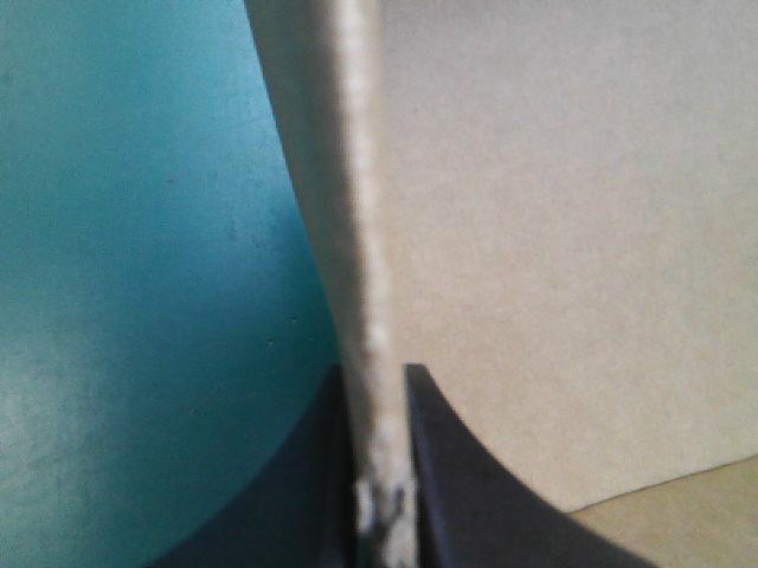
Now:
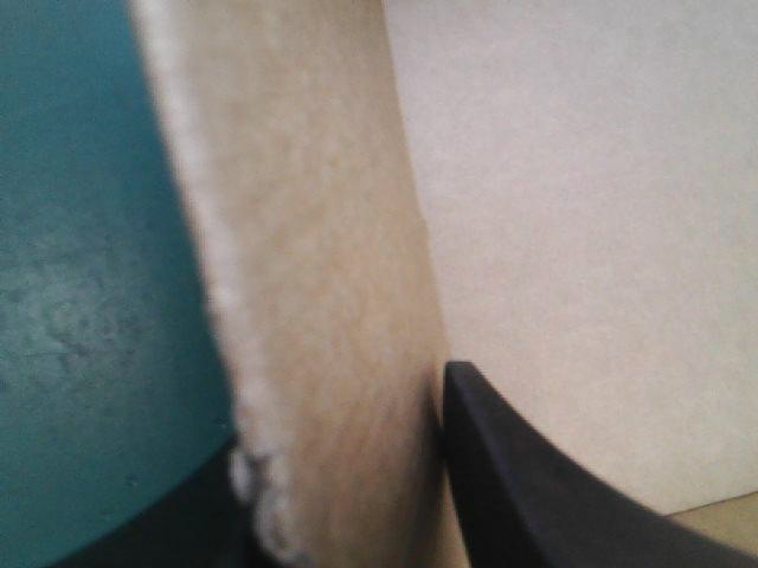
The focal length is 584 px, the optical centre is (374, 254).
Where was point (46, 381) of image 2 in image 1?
[233, 236]
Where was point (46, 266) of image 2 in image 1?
[255, 165]
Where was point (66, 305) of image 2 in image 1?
[259, 191]
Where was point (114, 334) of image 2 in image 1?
[282, 214]
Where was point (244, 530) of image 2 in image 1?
on the gripper
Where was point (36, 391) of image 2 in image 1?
[225, 241]
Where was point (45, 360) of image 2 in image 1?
[237, 222]
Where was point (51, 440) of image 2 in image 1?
[224, 277]
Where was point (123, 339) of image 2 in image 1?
[287, 218]
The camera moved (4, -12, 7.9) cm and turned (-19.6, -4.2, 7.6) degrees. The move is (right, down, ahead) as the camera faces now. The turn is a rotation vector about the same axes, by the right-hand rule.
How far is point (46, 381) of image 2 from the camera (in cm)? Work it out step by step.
Match in image 1: (233, 236)
Lens distortion: small
With the camera's turn undone = (233, 236) rotated by (19.6, 4.2, -7.6) degrees = (255, 46)
Shift in y = 46 − 381 = -335 px
Pixels from centre = 46 − 254 = -208 px
Depth = (focal length × move down − pixels from centre × move ahead) ÷ shift = (584 × (-12) − (-208) × 7.9) ÷ (-335) = (-7008 − (-1643.2)) ÷ (-335) = -5364.8 ÷ (-335) = 16.0 cm
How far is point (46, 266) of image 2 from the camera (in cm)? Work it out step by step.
Match in image 1: (255, 165)
Lens distortion: small
With the camera's turn undone = (255, 165) rotated by (19.6, 4.2, -7.6) degrees = (262, -40)
Shift in y = -40 − 266 = -306 px
Pixels from centre = -40 − 254 = -294 px
Depth = (focal length × move down − pixels from centre × move ahead) ÷ shift = (584 × (-12) − (-294) × 7.9) ÷ (-306) = (-7008 − (-2322.6)) ÷ (-306) = -4685.4 ÷ (-306) = 15.3 cm
